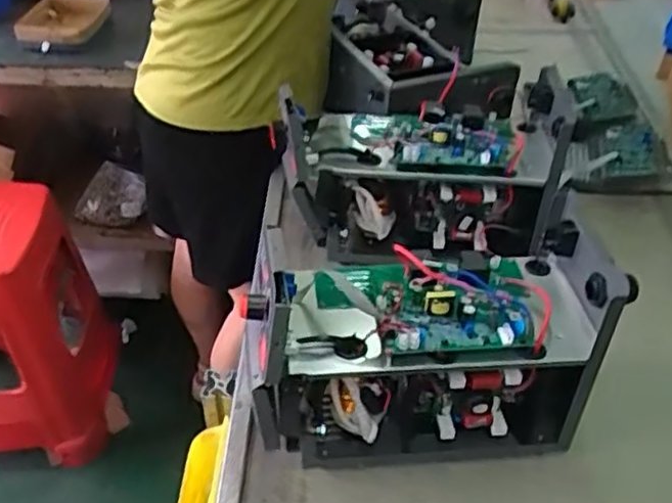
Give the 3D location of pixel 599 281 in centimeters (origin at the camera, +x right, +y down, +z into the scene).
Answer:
(23.3, 2.7, 63.7)

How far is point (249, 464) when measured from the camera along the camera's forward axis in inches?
27.70

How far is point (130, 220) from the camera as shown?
1611 millimetres

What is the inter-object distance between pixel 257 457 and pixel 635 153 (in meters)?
0.771

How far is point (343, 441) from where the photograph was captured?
0.717 metres

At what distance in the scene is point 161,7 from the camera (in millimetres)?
1095

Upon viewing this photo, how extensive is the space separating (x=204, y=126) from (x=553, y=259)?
0.571 metres

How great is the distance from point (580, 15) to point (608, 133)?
67.3cm

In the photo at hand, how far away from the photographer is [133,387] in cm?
174.0

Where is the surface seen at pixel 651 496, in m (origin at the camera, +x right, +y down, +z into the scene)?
(0.309, 0.240, 0.698)

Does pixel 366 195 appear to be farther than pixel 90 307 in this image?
No

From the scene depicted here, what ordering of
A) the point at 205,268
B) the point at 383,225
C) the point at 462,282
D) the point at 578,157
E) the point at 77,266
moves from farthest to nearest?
1. the point at 77,266
2. the point at 205,268
3. the point at 578,157
4. the point at 383,225
5. the point at 462,282

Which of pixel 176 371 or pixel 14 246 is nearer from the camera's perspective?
pixel 14 246

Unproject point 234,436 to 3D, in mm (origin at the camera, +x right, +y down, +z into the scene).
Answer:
(-110, 200, 763)

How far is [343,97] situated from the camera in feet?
3.633

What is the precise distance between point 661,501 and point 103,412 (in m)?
1.309

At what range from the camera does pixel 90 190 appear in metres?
1.614

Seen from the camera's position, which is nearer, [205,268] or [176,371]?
[205,268]

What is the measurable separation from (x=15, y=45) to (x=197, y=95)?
55.1 centimetres

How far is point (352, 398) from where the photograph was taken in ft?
2.191

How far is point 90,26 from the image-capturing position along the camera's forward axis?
1.360 m

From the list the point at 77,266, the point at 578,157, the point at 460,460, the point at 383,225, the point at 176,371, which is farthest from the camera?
the point at 176,371

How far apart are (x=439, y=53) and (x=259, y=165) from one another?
323 mm
